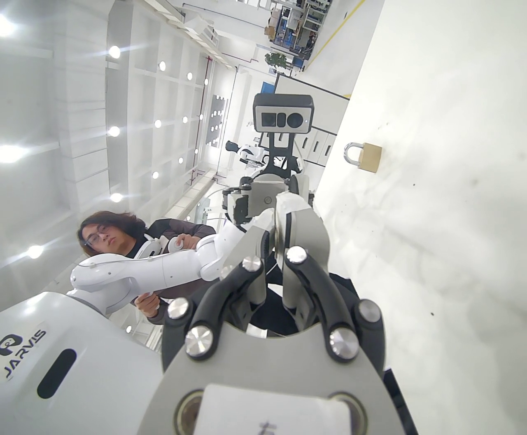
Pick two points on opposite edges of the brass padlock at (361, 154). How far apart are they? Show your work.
Physical size: about 4.3 cm
Opposite edges: (358, 167), (365, 142)
Size in pixels = sqrt((365 - 358)^2 + (167 - 142)^2) = 26 px
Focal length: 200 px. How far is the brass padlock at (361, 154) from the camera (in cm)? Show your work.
Distance = focal length * physical size / size in pixels = 200 * 4.3 / 26 = 33.1 cm
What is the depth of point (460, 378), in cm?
14.5
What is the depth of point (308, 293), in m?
0.079
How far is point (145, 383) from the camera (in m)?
0.309
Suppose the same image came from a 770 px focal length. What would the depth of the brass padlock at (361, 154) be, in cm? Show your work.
Distance = focal length * physical size / size in pixels = 770 * 4.3 / 26 = 127.3 cm
